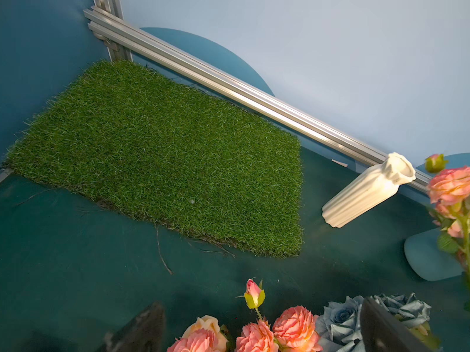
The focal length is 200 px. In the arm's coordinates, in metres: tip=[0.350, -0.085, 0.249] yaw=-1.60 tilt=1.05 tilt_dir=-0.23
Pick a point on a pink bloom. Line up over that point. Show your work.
Pink bloom: pixel (295, 334)
Spot straight below the gripper: (207, 313)
Offset right in the image: about 0.108 m
Offset up in the image: about -0.022 m
Image right, in the arm's axes = (cos(yaw), sin(yaw)) = (cos(-1.60), sin(-1.60)) = (-0.029, -1.000)
Image up, in the arm's axes = (-sin(yaw), cos(yaw)) = (1.000, -0.029)
Move = offset right * image right + offset up * image up = 0.108 * (-0.029, -1.000) + (-0.022) * (1.000, -0.029) = (-0.025, -0.107) m
New position = tip + move = (0.350, -0.085) + (-0.025, -0.107) = (0.325, -0.192) m
Distance to move = sqrt((-0.025)^2 + (-0.107)^2) = 0.110 m
Lined up already (within 0.02 m)? 0.110 >= 0.02, so no
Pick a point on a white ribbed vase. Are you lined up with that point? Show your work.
White ribbed vase: pixel (375, 185)
Spot straight below the gripper: (207, 313)
Offset right in the image: about 0.219 m
Offset up in the image: about 0.160 m
Image right, in the arm's axes = (cos(yaw), sin(yaw)) = (cos(-1.60), sin(-1.60)) = (-0.029, -1.000)
Image up, in the arm's axes = (-sin(yaw), cos(yaw)) = (1.000, -0.029)
Move = offset right * image right + offset up * image up = 0.219 * (-0.029, -1.000) + 0.160 * (1.000, -0.029) = (0.154, -0.224) m
New position = tip + move = (0.350, -0.085) + (0.154, -0.224) = (0.504, -0.309) m
Distance to move = sqrt(0.154^2 + (-0.224)^2) = 0.272 m
Lined up (within 0.02 m)? 0.272 >= 0.02, so no
